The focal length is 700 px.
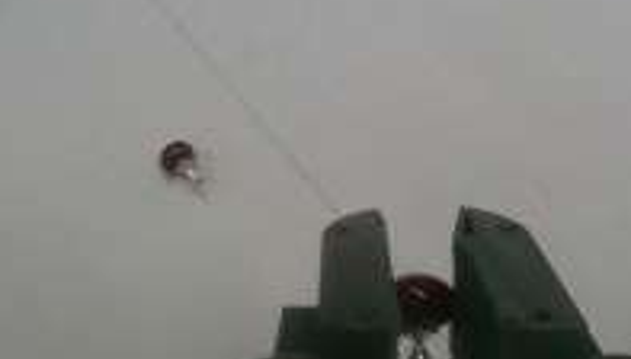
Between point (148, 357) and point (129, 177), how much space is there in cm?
6.1

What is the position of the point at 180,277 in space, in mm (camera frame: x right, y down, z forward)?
(-40, 30, 212)

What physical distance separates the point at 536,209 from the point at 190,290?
4.19 inches

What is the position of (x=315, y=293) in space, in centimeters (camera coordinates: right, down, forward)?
(0.0, 3.4, 20.3)

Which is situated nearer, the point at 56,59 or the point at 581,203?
the point at 581,203

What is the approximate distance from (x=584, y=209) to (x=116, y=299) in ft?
0.47

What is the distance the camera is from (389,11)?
24.6cm

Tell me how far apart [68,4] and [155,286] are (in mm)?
120

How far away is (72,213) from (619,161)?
173mm

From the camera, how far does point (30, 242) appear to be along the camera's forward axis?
22.5 cm

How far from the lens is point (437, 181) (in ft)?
0.70

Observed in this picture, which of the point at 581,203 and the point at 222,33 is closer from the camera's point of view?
the point at 581,203

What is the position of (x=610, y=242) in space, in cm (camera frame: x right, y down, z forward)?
(8.6, 1.8, 19.7)

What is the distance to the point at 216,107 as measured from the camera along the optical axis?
23.8cm

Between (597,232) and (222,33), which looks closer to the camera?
(597,232)

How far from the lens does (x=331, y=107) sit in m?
0.23

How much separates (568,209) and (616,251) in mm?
18

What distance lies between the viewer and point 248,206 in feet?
0.72

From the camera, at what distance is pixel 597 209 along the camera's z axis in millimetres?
202

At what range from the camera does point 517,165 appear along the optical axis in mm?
212

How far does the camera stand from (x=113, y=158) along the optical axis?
23.5 cm
